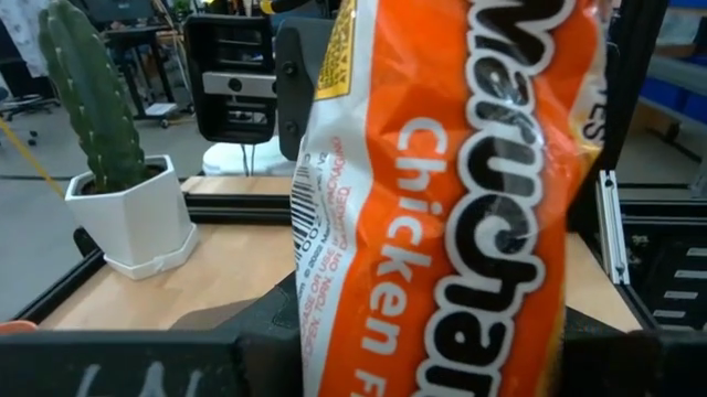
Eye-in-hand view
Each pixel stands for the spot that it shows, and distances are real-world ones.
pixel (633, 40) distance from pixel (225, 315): 1.8 ft.
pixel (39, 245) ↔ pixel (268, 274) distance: 7.9 ft.
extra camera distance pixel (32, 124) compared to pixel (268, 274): 12.8 ft.
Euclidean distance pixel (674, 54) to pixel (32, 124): 20.9 ft.
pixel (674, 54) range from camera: 7.1 ft.
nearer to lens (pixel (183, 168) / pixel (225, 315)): Pixel (225, 315).
